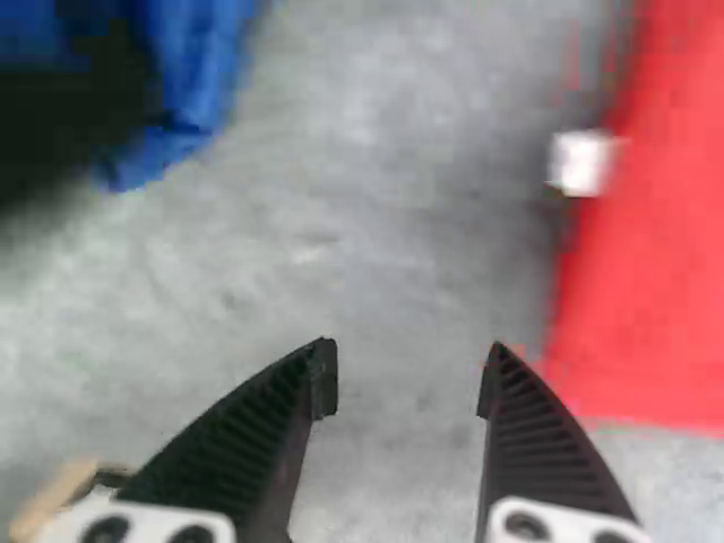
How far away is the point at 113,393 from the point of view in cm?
18.4

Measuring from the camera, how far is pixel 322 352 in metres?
0.126

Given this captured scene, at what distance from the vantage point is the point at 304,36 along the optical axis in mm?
141

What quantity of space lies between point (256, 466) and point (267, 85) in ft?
0.344

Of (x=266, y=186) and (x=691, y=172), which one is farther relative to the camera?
(x=266, y=186)

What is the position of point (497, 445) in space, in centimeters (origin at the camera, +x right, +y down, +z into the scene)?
(2.3, 3.2, 9.3)

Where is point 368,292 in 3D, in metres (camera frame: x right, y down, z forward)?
(-0.002, 0.007, 0.171)

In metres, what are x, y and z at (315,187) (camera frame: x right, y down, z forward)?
(-0.018, -0.026, 0.157)

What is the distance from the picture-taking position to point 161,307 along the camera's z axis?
0.563ft

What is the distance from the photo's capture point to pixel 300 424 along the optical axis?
10.8cm

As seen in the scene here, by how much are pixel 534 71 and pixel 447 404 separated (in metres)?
0.116

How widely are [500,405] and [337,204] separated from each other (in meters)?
0.082

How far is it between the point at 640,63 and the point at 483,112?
0.042m

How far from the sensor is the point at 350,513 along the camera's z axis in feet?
0.675

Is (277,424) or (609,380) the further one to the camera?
(609,380)

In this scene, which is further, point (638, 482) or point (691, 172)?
point (638, 482)

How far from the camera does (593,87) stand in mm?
148

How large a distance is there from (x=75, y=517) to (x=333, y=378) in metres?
0.065

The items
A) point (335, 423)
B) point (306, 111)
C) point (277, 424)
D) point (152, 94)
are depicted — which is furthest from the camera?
point (335, 423)

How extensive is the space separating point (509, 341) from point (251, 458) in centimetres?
11.3

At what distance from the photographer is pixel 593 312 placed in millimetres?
142

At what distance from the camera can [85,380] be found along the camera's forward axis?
0.597 ft

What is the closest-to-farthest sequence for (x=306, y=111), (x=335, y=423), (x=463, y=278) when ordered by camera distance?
(x=306, y=111) < (x=463, y=278) < (x=335, y=423)
